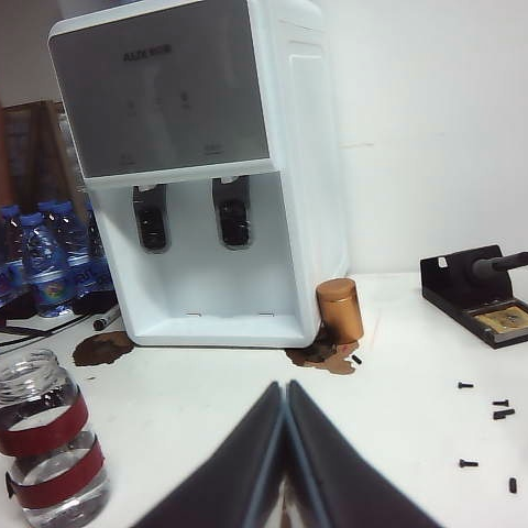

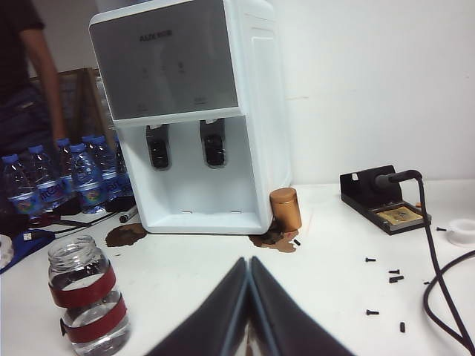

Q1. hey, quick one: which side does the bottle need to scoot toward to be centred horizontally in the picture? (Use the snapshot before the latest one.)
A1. Right

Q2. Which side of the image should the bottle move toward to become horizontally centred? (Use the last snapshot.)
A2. Right

